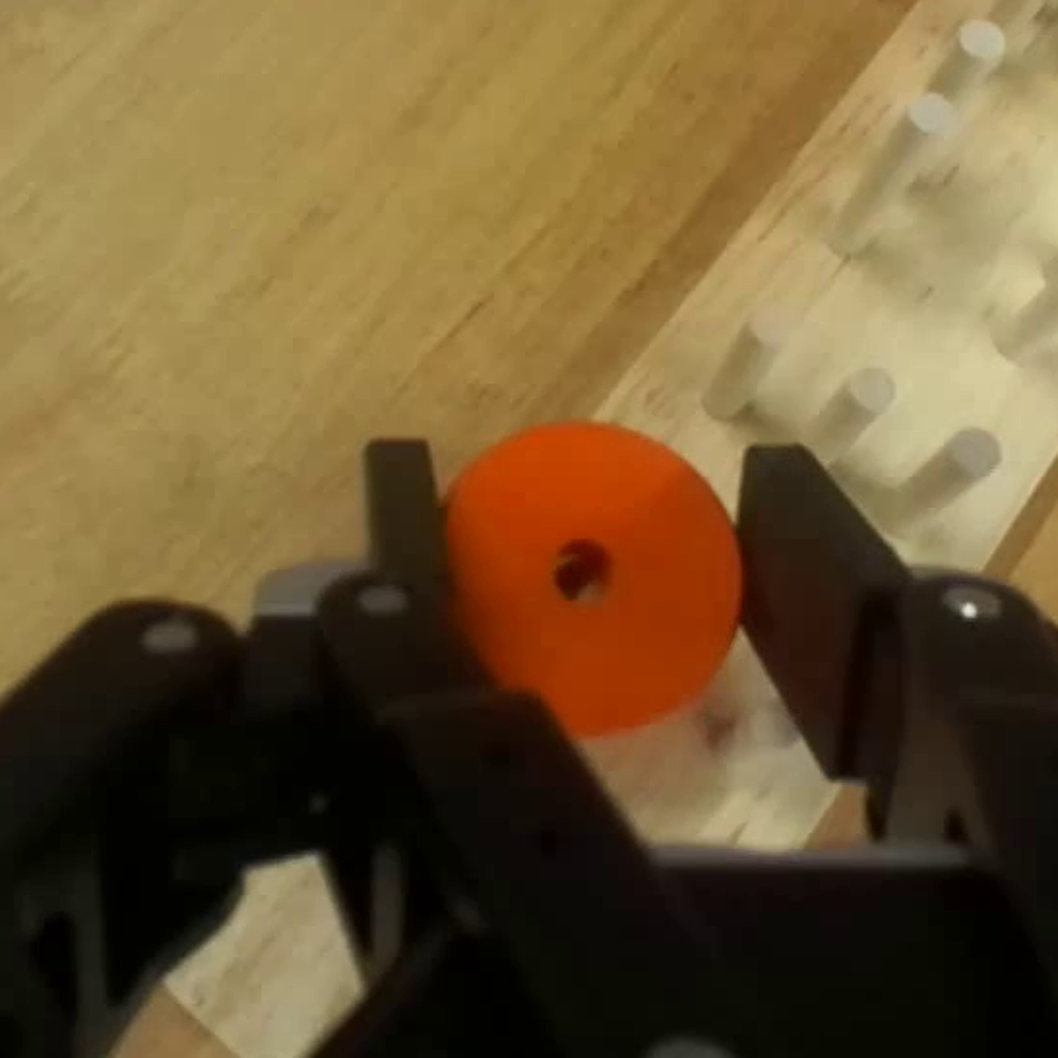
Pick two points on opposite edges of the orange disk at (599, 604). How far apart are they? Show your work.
Physical size ≈ 3.6 cm
Opposite edges: (573, 423), (617, 728)
Size in pixels = √((617 − 573)² + (728 − 423)²) = 308 px
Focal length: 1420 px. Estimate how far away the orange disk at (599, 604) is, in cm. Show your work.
Distance = focal length × physical size / size in pixels = 1420 × 3.6 / 308 = 16.6 cm
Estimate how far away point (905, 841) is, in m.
0.11
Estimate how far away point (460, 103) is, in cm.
23.8
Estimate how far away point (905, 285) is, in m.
0.21
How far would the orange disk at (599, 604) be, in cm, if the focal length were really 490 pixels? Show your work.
Distance = focal length × physical size / size in pixels = 490 × 3.6 / 308 = 5.7 cm
